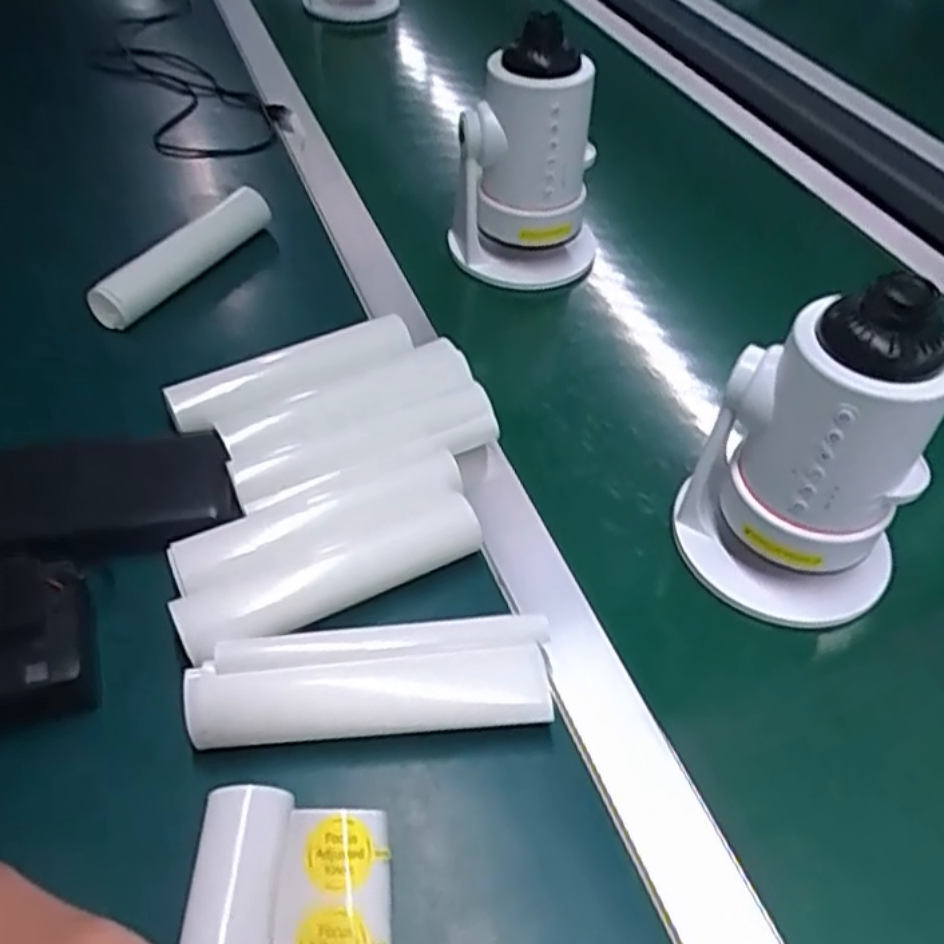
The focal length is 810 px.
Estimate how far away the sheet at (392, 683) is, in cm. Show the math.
Endpoints: (183, 697), (545, 666)
Real span ~ 17.1 cm
Span in the image = sqrt((545 - 183)**2 + (697 - 666)**2) = 363 px
Distance = focal length * real span / span in the image = 810 * 17.1 / 363 = 38.2 cm
